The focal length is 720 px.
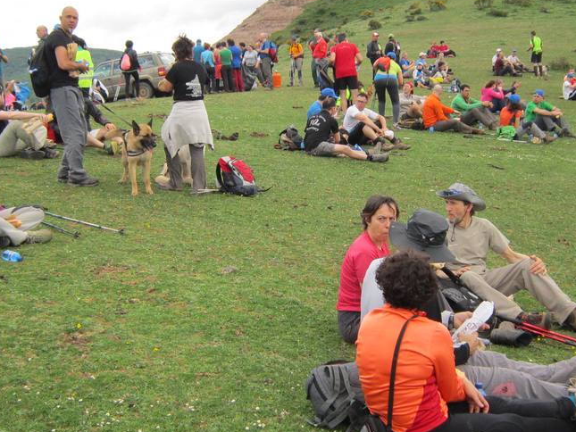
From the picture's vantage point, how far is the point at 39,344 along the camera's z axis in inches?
196

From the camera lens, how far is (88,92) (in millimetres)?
16740

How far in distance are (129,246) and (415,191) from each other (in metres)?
4.95

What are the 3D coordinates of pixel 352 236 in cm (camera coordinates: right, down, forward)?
(76, 23, 867)

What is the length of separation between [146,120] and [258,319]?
1001 centimetres

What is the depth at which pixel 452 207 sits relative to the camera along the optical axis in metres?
6.57

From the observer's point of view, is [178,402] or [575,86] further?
[575,86]

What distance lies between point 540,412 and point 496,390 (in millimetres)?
319

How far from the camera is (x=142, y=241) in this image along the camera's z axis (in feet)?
25.4

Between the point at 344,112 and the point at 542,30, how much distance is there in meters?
24.2

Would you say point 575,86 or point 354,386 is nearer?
point 354,386

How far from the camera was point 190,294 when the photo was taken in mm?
6310

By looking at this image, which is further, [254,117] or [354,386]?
[254,117]

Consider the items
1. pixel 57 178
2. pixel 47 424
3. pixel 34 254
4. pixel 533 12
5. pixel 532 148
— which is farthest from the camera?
pixel 533 12

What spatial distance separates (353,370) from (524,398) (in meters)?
1.07

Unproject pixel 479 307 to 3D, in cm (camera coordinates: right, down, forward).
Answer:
(144, 69, 556)

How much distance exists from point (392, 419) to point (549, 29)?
123 ft

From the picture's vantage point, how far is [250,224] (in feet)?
29.0

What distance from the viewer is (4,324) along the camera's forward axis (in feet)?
17.3

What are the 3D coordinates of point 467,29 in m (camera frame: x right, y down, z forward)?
(9.89, -10.28, 39.67)

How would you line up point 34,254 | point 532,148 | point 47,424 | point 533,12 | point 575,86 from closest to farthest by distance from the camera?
1. point 47,424
2. point 34,254
3. point 532,148
4. point 575,86
5. point 533,12

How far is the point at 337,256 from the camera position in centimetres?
792

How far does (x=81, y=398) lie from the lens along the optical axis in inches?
171
